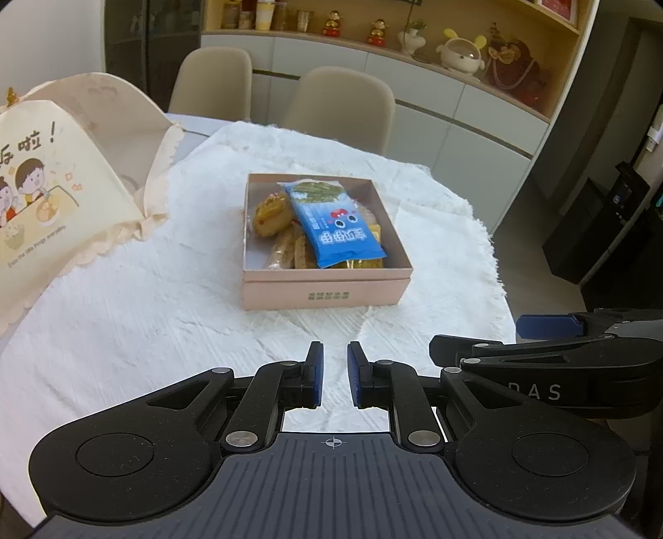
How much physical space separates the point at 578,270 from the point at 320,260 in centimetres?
225.4

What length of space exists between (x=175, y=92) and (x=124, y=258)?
3.987ft

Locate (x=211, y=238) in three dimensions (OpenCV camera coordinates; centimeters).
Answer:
(-17.1, -5.0, 41.6)

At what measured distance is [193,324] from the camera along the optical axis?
0.324m

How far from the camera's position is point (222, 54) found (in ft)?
3.441

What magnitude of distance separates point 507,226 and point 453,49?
4.744 ft

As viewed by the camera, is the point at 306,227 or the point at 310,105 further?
the point at 310,105

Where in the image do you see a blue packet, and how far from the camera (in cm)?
(332, 227), 35.8 cm

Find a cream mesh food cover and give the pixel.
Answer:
[53, 181]

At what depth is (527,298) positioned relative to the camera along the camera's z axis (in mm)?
1581

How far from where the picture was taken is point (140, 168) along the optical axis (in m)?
0.511

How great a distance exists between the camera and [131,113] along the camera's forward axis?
21.98 inches

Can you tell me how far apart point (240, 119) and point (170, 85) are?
2.063 ft

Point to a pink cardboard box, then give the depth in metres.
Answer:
(325, 292), 0.352 metres

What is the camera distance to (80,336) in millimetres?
275

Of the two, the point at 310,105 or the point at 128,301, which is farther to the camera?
the point at 310,105

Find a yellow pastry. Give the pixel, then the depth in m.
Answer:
[270, 213], 0.398 m

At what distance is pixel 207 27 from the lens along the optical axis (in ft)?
3.490

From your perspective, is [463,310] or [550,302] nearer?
[463,310]

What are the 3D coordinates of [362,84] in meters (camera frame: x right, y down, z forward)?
(0.104, -0.646, 0.911)

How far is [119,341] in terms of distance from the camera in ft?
0.942
